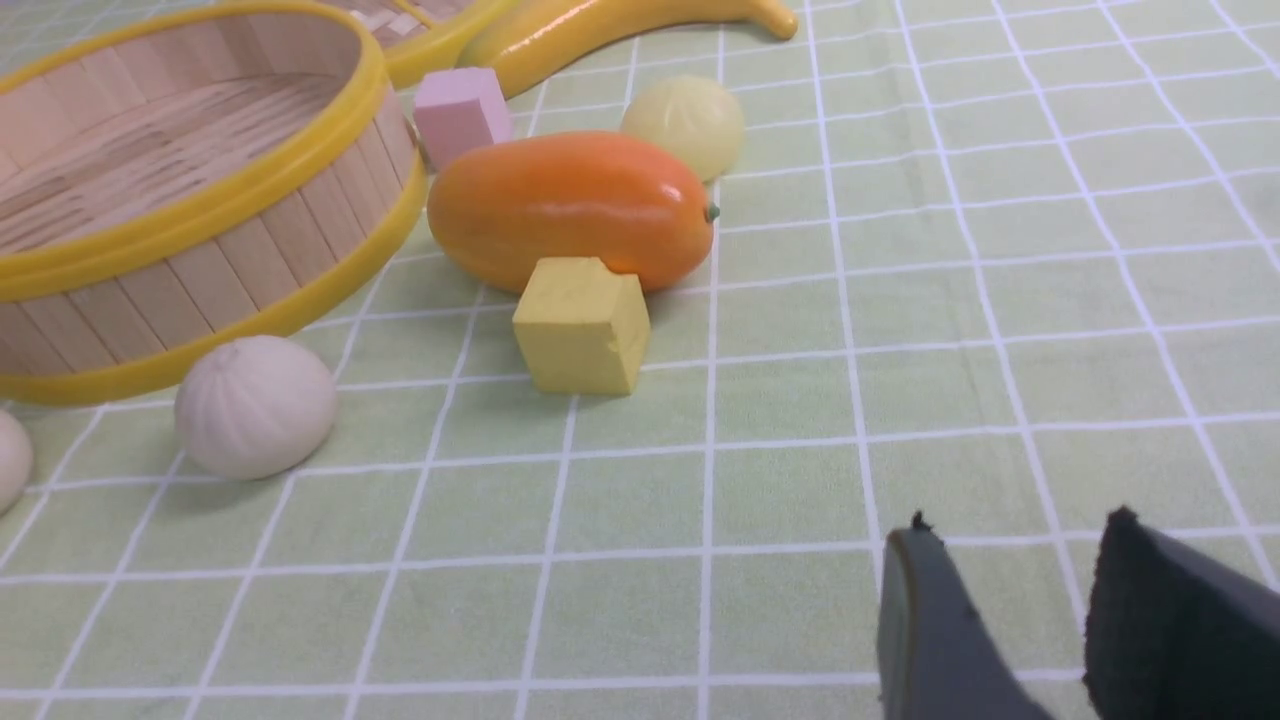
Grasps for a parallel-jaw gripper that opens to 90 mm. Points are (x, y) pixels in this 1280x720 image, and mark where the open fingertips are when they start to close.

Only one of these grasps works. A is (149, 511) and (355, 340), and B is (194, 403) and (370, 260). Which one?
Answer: A

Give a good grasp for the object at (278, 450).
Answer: [[160, 475], [376, 379]]

